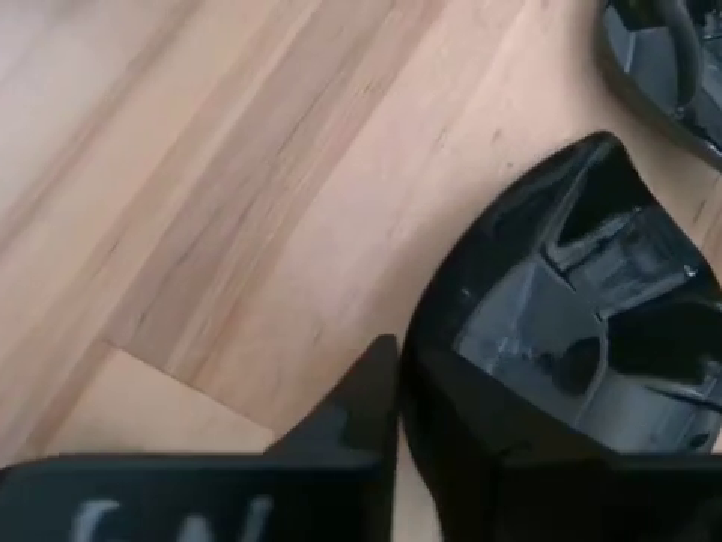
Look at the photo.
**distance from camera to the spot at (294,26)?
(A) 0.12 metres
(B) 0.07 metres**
(A) 0.12 metres

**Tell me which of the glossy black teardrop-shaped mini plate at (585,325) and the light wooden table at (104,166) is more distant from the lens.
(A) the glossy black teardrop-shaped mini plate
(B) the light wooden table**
(A) the glossy black teardrop-shaped mini plate

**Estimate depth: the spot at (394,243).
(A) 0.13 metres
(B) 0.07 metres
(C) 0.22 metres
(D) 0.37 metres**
(A) 0.13 metres

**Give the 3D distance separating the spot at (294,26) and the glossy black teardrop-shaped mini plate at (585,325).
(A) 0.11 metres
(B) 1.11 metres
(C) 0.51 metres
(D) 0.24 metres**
(A) 0.11 metres

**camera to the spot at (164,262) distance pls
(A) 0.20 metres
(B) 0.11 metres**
(B) 0.11 metres

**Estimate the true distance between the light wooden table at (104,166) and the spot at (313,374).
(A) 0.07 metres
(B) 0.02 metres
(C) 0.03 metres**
(A) 0.07 metres

